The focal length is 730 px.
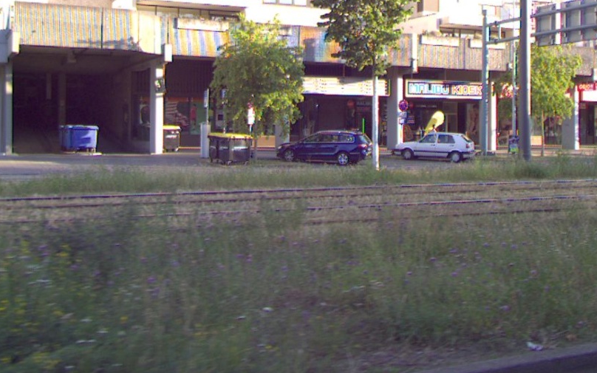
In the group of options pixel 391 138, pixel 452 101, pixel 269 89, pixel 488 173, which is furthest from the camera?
pixel 452 101

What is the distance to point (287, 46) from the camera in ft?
107

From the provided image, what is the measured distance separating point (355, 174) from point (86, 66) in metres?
33.5

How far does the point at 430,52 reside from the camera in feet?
139

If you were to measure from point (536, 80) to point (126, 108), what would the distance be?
23034 millimetres

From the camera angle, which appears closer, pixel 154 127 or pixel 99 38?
pixel 99 38

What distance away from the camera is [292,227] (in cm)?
758

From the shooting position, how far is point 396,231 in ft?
22.9

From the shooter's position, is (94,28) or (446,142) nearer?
(94,28)

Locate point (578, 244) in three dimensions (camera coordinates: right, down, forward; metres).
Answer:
(2.35, 0.45, 6.21)

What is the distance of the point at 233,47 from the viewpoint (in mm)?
33082

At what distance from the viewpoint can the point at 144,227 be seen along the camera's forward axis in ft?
22.5

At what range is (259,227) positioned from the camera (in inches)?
300

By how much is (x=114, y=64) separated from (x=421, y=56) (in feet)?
60.9

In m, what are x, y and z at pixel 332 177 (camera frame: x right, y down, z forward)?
(0.75, -0.20, 16.18)

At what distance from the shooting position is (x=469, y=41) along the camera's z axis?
43.8 metres

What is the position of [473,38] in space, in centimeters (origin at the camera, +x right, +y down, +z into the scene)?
(1067, -863, 4373)

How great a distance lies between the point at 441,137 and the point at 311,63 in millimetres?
13253

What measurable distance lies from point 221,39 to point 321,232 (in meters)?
26.1

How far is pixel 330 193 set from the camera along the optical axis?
1249 centimetres

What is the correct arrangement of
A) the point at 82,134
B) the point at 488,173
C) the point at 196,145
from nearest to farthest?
the point at 488,173 → the point at 82,134 → the point at 196,145

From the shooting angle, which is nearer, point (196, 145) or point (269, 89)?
point (269, 89)

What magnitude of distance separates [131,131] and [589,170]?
1133 inches
